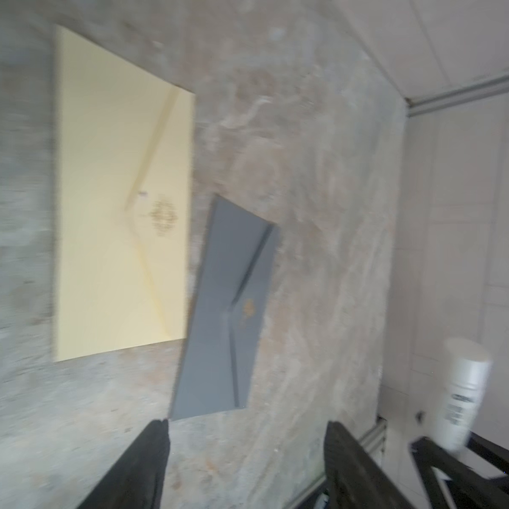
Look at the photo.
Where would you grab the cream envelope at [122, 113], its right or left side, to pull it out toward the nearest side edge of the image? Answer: left
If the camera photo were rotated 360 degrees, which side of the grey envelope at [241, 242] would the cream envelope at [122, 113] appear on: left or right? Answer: left
